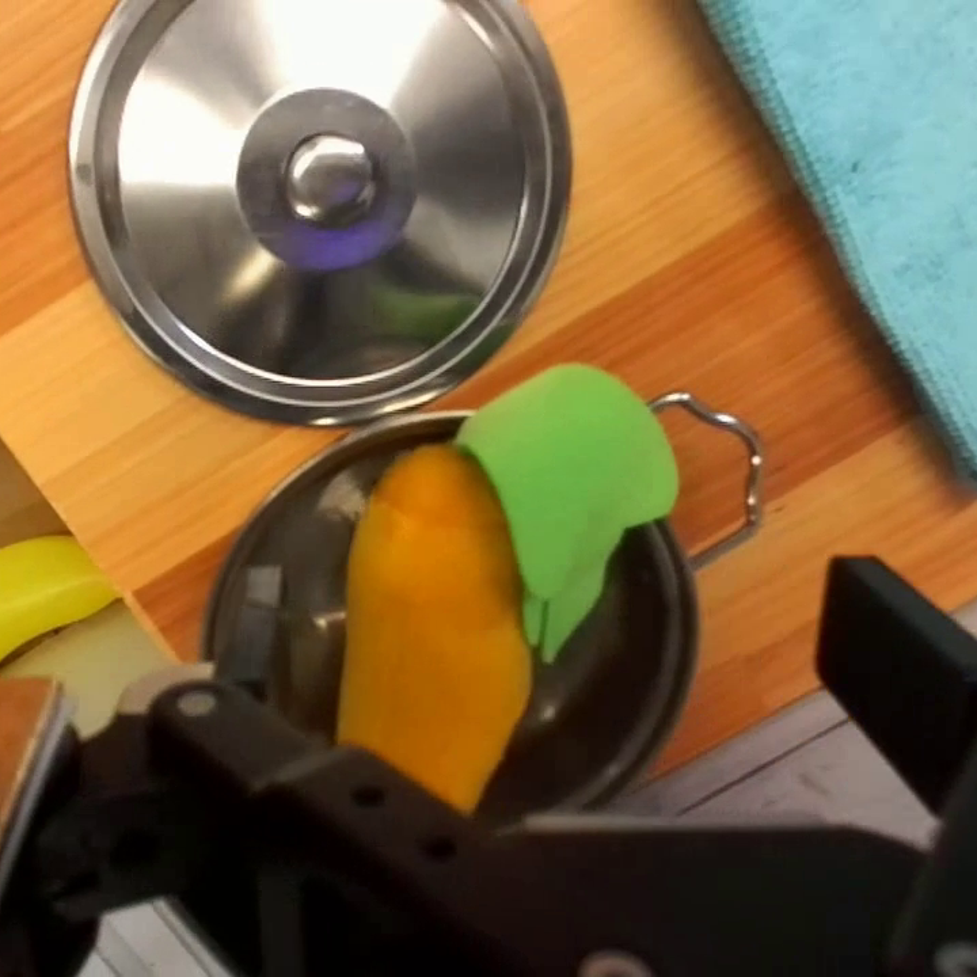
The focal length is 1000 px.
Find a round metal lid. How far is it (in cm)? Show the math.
Location: (322, 164)
Edge pixels: (75, 212), (563, 212)
Apparent size = 563 - 75 = 488 px
Physical size: about 9.7 cm
Depth = focal length * physical size / apparent size = 1000 * 9.7 / 488 = 19.9 cm
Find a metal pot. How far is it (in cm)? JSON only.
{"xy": [612, 687], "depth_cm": 20.4}
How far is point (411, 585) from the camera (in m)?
0.176
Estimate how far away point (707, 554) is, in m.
0.227
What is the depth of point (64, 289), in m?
0.200
